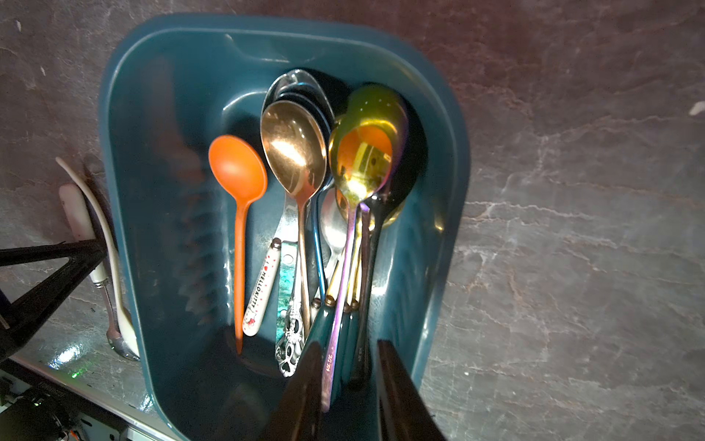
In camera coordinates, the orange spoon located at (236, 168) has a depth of 15.8 cm.
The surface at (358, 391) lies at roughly 20.0 cm from the camera.
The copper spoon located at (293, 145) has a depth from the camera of 13.6 cm.
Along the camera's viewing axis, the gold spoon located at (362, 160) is 12.4 cm out.
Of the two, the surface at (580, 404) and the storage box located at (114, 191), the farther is the surface at (580, 404).
